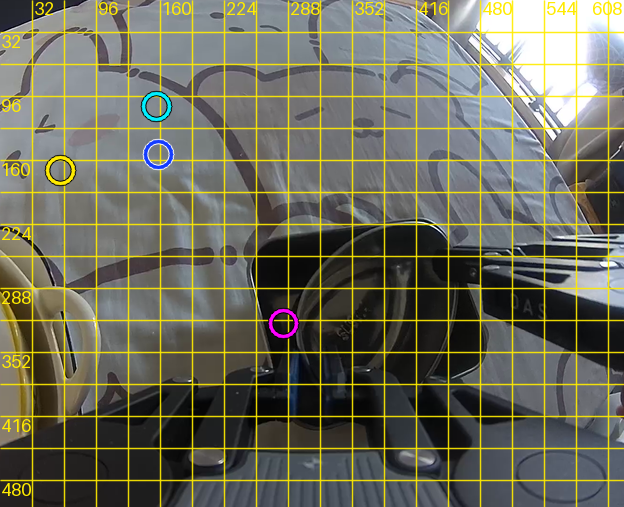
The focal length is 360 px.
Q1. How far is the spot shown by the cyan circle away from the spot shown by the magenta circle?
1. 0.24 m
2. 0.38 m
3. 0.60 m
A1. 1

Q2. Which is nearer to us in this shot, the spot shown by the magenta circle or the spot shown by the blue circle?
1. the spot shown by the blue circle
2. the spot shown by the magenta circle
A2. 2

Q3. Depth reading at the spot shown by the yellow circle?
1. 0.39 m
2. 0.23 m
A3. 2

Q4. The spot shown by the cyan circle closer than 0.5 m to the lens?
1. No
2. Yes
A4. 2

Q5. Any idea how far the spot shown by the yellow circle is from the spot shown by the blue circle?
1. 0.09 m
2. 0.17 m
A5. 1

